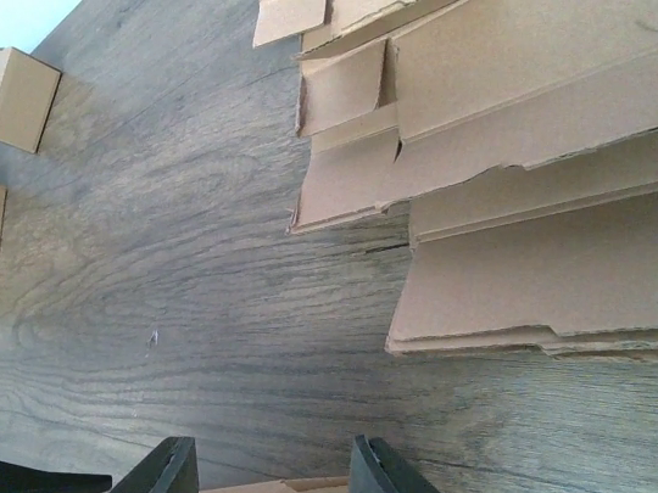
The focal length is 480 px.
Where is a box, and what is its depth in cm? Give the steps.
Location: (17, 85)
Endpoints: (0, 141), (27, 55)
Size in pixels = sqrt((27 - 0)**2 + (141 - 55)**2) = 90 px
True size ~ 10.9 cm
Distance = focal length * true size / size in pixels = 480 * 10.9 / 90 = 58.1 cm
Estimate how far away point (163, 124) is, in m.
0.416
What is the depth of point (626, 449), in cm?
16.7
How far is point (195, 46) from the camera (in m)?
0.403
